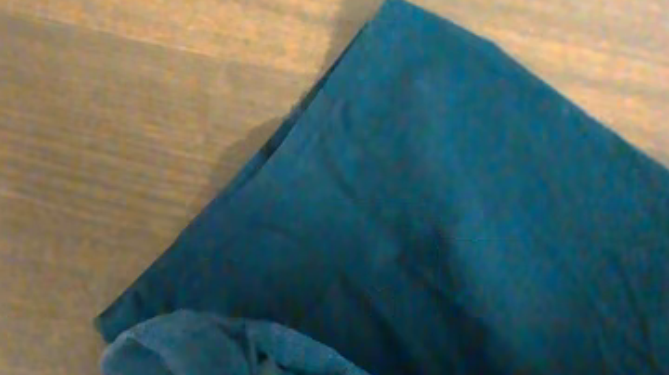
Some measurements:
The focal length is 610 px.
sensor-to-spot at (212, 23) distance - 13in
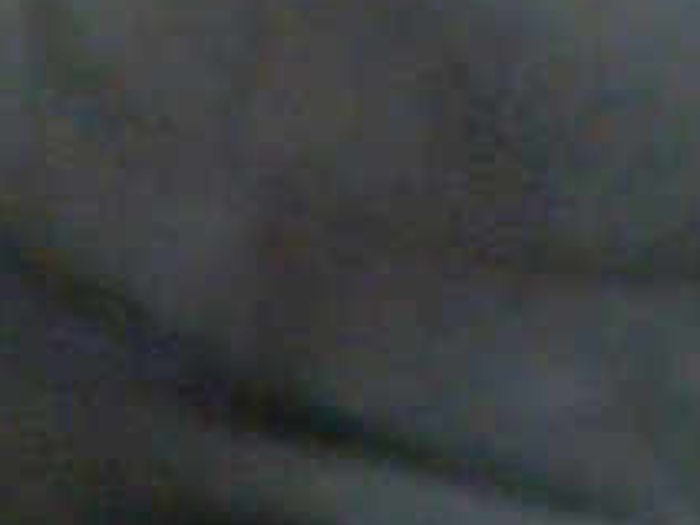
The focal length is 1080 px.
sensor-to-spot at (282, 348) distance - 4in
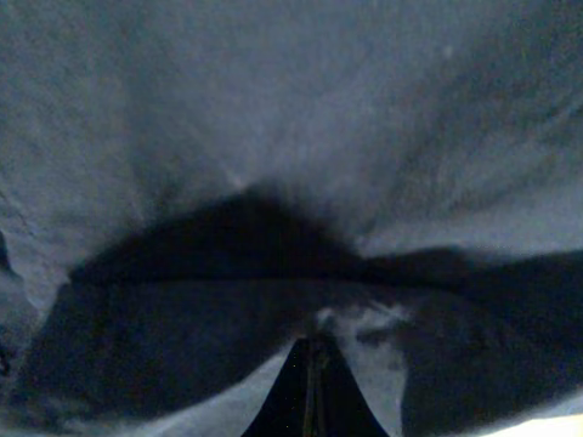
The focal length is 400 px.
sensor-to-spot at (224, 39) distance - 4in
